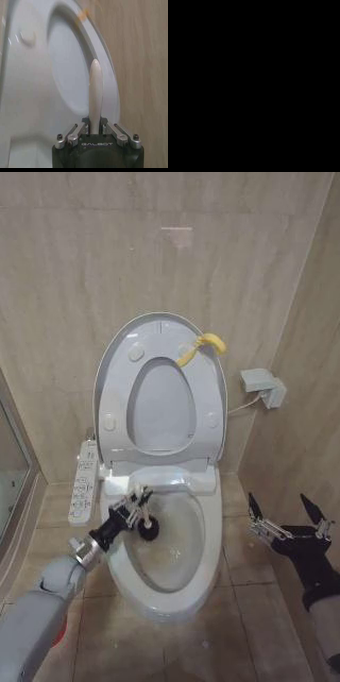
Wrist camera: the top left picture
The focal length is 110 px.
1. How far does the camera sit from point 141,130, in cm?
61.3 cm
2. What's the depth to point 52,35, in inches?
15.3 in
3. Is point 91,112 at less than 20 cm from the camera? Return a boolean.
true
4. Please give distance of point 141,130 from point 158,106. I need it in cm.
13.5 cm
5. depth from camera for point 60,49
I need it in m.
0.398 m
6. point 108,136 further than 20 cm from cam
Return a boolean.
false
